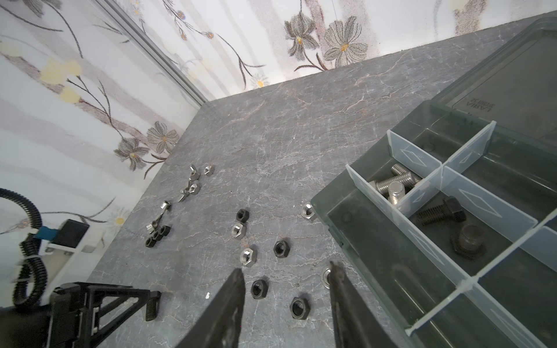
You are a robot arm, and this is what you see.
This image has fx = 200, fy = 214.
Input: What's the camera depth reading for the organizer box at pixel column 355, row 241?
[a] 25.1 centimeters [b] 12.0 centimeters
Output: [a] 25.1 centimeters
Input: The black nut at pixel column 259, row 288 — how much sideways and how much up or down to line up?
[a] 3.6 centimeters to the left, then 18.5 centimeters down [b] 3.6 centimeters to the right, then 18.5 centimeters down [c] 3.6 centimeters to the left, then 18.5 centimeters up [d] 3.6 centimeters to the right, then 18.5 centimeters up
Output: [a] 3.6 centimeters to the left, then 18.5 centimeters down
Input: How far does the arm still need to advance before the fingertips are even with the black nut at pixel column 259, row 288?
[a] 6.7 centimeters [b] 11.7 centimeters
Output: [b] 11.7 centimeters
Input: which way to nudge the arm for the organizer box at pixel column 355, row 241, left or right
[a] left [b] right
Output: [b] right
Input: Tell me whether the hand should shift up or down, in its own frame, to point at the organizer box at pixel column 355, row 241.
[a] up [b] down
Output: [b] down
